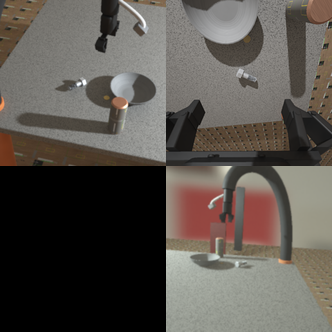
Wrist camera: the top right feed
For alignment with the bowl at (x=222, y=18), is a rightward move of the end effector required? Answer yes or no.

no

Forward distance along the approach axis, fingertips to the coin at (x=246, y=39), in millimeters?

249 millimeters along the approach axis.

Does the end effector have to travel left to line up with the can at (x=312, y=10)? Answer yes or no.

no

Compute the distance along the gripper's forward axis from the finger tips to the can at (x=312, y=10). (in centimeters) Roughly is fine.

Still 12 centimeters.

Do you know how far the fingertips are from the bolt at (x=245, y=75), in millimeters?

It's 247 millimeters.

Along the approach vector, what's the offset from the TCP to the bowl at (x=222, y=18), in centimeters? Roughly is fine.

Estimated 25 centimeters.

